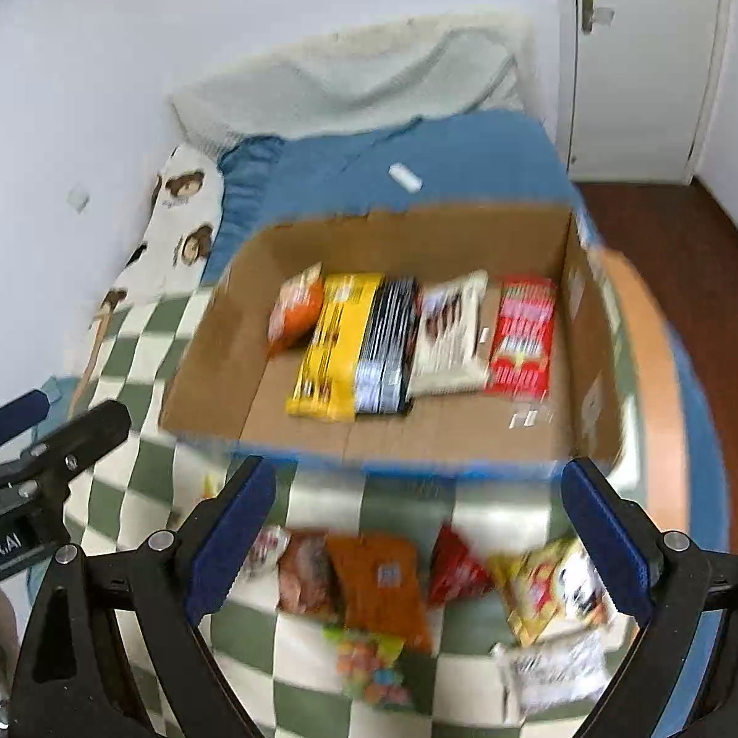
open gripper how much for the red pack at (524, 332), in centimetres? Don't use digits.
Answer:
Five centimetres.
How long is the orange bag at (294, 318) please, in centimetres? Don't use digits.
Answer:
Nine centimetres.
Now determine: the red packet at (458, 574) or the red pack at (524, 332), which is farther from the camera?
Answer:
The red pack.
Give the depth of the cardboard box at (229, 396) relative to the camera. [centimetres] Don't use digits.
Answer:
Thirty-four centimetres.
